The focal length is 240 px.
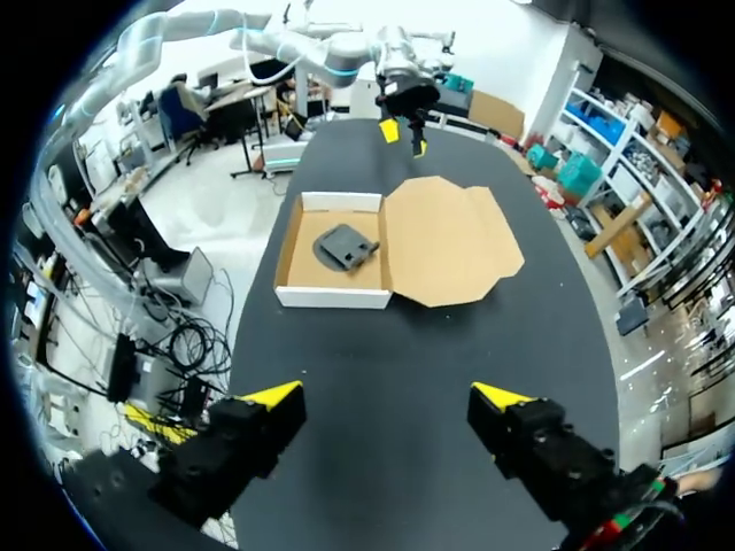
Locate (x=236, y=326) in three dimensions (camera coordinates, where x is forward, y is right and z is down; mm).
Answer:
(927, -665, 143)

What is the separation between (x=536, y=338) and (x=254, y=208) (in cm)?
176.7

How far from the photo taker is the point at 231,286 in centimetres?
102.0

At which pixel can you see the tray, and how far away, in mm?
(333,297), 299 mm

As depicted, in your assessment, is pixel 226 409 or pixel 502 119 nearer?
pixel 226 409

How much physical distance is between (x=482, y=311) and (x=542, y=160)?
2865 mm

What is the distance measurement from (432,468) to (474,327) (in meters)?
0.207

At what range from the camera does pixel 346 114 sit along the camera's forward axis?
2540mm

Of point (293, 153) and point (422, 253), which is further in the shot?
point (293, 153)

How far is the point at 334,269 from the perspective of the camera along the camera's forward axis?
0.348 meters

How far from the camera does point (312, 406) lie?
25.4 centimetres

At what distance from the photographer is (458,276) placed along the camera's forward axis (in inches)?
11.44

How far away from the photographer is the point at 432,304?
0.882ft

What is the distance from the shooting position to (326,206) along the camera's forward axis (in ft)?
1.312

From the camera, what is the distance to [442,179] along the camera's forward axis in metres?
0.390

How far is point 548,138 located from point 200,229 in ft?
13.785

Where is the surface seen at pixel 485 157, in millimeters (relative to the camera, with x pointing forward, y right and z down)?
(659, 337, -457)

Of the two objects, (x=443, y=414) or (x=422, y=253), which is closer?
(x=443, y=414)
